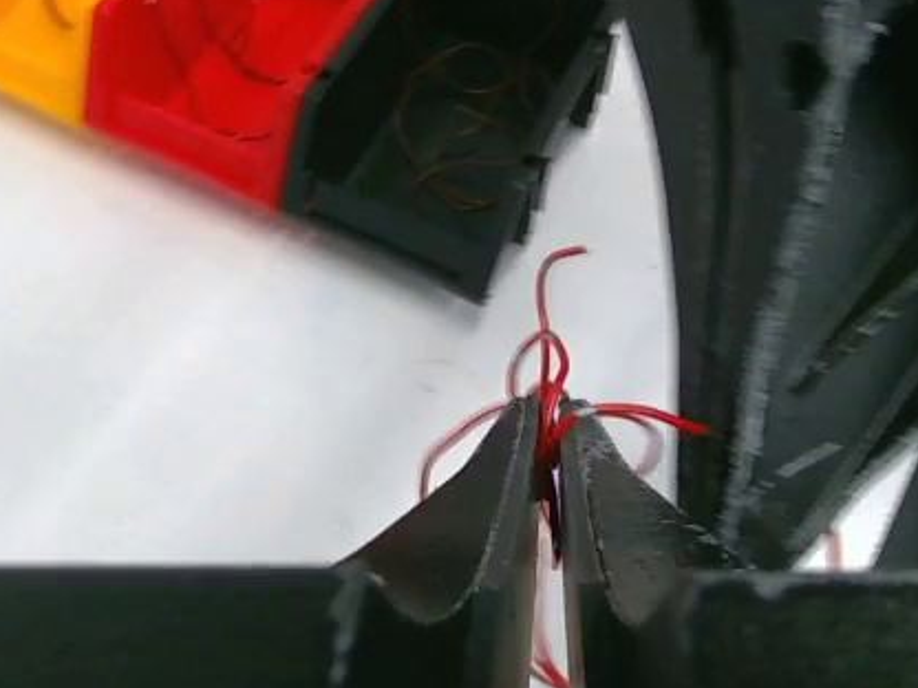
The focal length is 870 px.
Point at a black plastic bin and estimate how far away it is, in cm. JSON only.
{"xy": [435, 115], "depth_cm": 51.0}
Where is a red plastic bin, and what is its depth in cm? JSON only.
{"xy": [215, 34], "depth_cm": 50.6}
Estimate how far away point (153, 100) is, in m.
0.482
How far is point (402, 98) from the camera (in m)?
0.507
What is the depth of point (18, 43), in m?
0.502
